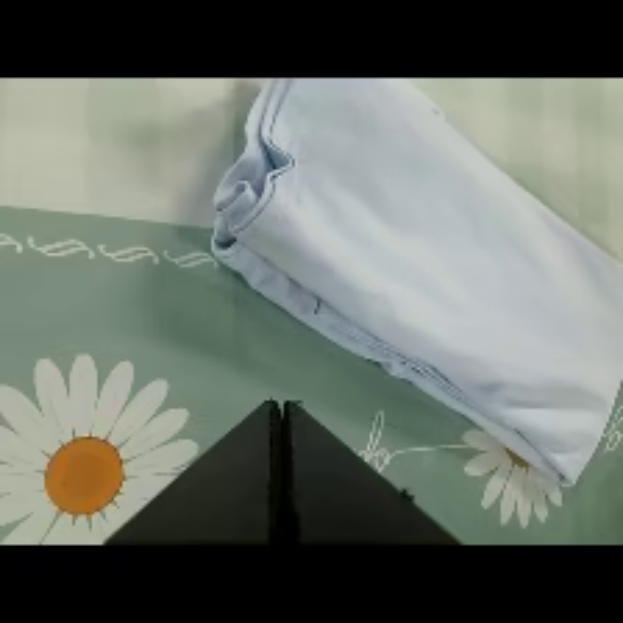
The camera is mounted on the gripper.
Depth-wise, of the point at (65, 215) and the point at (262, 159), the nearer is the point at (65, 215).
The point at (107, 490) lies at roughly 13.2 inches from the camera.
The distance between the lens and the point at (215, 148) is 15.2 inches.
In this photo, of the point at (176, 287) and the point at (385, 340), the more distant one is the point at (385, 340).
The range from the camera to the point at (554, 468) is 19.6 inches.
